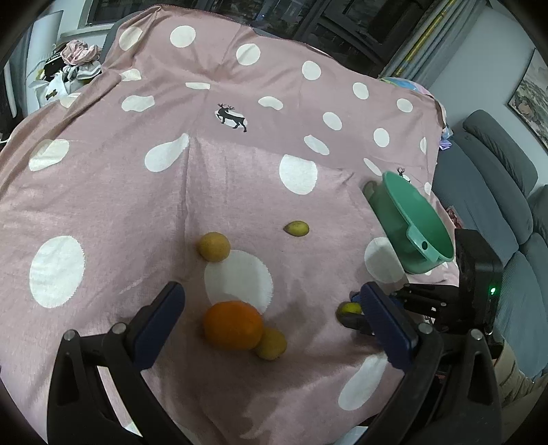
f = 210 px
- closer to camera: the surface at [330, 154] or the orange at [233, 324]?
(A) the surface at [330, 154]
(B) the orange at [233, 324]
- (B)
- Is the surface at [210, 170] out past 570 mm from the camera?
(A) No
(B) Yes
- (A)
- Looking at this photo, what's the depth of the surface at [232, 229]?
(A) 219 mm
(B) 149 mm
- (A)
- What's the z-distance of the surface at [231, 279] from the camera?
(A) 130 mm
(B) 185 mm
(C) 374 mm
(D) 263 mm
- (B)
- Estimate the depth separation of the surface at [334, 306] relative to the surface at [216, 396].
(A) 115 mm
(B) 67 mm
- (A)
- Let me know the depth of the surface at [269, 168].
(A) 187 mm
(B) 289 mm
- (B)
